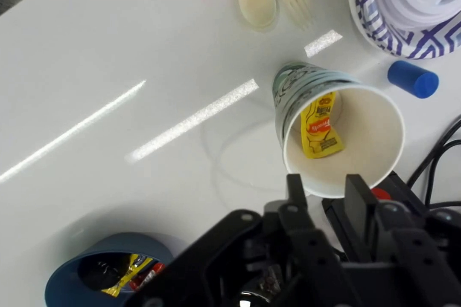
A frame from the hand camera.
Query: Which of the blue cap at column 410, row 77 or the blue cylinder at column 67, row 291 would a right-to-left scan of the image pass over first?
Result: The blue cap.
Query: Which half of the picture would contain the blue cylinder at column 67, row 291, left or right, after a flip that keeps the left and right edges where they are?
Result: Left.
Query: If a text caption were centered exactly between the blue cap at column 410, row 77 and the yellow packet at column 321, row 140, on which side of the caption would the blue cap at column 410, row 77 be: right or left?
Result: Right.
